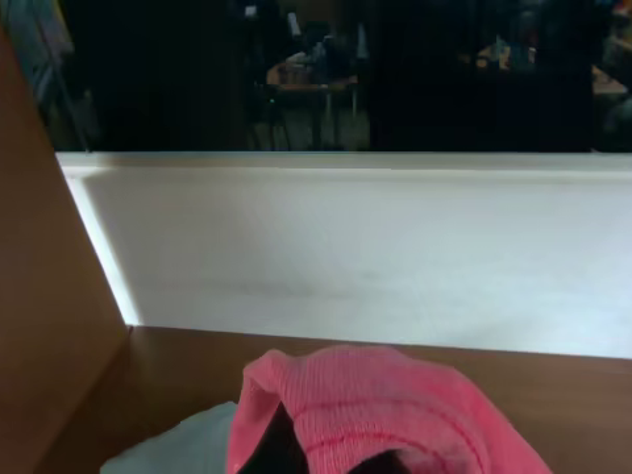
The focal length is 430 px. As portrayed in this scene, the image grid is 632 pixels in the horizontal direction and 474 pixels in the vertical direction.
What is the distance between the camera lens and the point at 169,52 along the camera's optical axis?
784 millimetres

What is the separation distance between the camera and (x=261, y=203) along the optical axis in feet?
2.419

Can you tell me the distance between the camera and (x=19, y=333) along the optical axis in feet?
2.127

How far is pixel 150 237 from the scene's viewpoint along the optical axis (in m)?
0.816

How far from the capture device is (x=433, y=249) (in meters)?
0.730

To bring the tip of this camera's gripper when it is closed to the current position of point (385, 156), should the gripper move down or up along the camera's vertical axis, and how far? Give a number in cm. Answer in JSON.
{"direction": "up", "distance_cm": 16.7}

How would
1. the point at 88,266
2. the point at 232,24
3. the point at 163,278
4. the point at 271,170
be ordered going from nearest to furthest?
1. the point at 271,170
2. the point at 232,24
3. the point at 88,266
4. the point at 163,278

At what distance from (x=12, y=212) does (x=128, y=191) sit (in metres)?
0.179

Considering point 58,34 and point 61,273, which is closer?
point 61,273

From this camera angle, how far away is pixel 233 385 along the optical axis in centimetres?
80.4

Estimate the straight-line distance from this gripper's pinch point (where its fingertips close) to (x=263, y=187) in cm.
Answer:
64.3

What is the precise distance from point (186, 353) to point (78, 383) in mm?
194

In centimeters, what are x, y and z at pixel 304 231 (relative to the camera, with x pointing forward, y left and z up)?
(75.3, 1.9, 1.1)

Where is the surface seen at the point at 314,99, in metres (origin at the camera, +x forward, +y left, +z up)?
(0.787, 0.003, 0.253)

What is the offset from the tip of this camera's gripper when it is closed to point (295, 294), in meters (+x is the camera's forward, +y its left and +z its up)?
(0.739, 0.041, -0.077)

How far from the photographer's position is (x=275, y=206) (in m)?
0.736

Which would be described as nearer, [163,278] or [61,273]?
[61,273]

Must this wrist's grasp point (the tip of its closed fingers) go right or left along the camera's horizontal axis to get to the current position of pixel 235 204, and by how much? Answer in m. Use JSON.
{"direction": "left", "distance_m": 0.142}

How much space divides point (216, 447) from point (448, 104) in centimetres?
66.2

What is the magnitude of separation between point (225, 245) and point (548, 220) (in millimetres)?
554

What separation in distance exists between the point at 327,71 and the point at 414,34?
6.30 inches

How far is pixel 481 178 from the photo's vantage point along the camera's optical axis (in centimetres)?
64.8

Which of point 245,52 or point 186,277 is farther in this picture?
point 186,277

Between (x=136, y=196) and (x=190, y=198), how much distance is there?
4.03 inches

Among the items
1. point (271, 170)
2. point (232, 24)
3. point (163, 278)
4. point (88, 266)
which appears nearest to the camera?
point (271, 170)

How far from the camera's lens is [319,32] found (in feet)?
2.414

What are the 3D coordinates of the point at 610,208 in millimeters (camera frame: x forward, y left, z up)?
(640, -454, 44)
